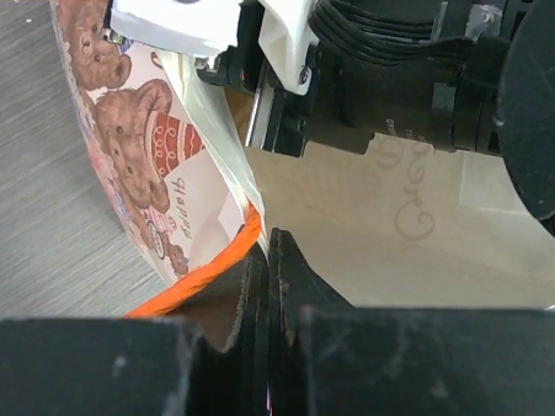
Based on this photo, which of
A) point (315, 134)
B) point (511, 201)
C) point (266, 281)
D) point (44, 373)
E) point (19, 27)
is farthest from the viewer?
point (19, 27)

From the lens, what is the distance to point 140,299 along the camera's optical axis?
1.258ft

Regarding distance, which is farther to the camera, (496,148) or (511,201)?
(511,201)

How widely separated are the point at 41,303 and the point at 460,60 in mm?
336

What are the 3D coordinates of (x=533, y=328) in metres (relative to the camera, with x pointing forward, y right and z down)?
(0.035, 0.018, 0.008)

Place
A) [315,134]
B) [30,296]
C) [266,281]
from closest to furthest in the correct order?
[266,281] → [315,134] → [30,296]

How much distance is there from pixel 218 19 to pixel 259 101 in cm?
5.5

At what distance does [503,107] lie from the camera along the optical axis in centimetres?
11.1

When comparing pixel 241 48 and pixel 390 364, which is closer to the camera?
pixel 390 364

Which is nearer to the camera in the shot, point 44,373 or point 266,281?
point 44,373

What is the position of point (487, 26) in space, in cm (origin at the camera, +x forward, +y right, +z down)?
(13.1, 5.9, -5.1)

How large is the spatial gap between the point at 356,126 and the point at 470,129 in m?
0.040

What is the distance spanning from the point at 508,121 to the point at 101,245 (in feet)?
1.035

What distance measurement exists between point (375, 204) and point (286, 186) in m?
0.082

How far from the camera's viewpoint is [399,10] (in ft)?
0.467

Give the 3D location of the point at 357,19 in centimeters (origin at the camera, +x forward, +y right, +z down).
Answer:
(14.3, 2.4, -5.7)

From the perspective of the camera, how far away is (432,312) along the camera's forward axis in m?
0.035

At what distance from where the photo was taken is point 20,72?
31.5cm

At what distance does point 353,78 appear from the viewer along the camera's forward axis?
15.2cm

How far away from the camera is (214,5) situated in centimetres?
9.1

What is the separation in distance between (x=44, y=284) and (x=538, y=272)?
0.319 meters

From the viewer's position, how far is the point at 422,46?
137 millimetres

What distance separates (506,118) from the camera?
11.2 centimetres
